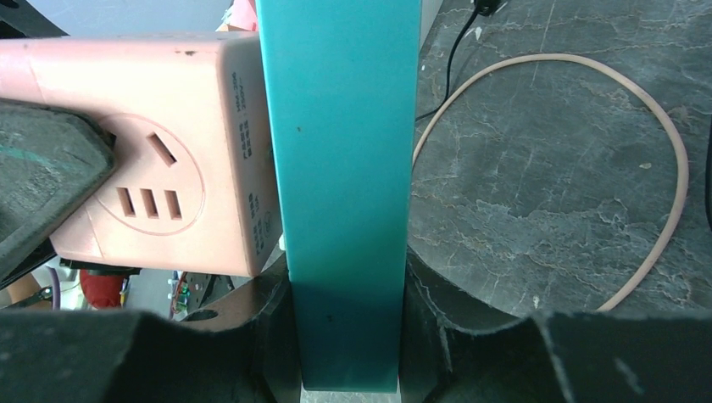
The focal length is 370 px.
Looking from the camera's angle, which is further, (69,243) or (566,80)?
(566,80)

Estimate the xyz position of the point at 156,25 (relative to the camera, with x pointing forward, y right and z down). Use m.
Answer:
(0.628, -0.345, -0.303)

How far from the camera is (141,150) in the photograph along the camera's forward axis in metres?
0.082

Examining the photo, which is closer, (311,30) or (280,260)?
(311,30)

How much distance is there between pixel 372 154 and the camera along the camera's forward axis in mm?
79

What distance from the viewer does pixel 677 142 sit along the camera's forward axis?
144 mm

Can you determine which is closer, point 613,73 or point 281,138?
point 281,138

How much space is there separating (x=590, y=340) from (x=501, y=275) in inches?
6.63

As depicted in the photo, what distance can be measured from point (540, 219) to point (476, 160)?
1.95 inches

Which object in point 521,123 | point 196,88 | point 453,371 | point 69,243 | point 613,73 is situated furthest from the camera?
point 521,123

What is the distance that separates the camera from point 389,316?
9.8cm

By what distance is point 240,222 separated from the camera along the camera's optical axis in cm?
8.9

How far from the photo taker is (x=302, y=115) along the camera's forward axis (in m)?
0.076

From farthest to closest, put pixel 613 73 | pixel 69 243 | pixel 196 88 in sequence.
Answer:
pixel 613 73 > pixel 69 243 > pixel 196 88

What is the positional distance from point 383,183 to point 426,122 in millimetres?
173

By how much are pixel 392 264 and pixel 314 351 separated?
3.7 cm

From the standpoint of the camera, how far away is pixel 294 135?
0.078 m

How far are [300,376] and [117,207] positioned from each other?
62 millimetres

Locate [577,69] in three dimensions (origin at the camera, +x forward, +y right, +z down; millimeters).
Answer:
(176, 107, -64)

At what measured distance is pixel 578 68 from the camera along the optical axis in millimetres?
176

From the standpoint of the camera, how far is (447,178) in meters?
0.224

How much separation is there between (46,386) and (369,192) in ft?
0.206

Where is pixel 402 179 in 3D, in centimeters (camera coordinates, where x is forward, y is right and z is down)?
(8.1, 1.0, -0.5)
